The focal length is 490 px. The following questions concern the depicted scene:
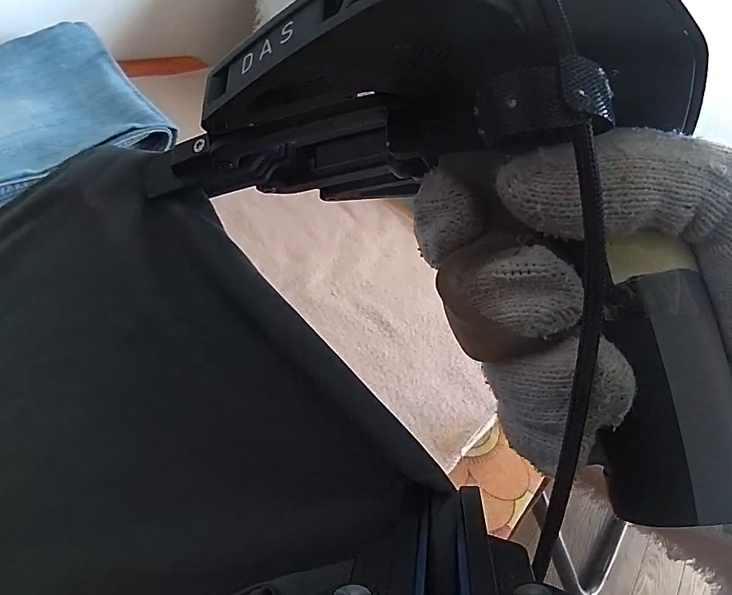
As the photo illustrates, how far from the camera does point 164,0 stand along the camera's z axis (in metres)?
0.472

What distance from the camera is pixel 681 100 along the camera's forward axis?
89mm

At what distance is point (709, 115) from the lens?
0.857 m

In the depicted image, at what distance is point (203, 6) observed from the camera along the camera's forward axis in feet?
1.701

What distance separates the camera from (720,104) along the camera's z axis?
0.827 metres

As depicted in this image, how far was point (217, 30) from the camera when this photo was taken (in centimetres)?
56.0
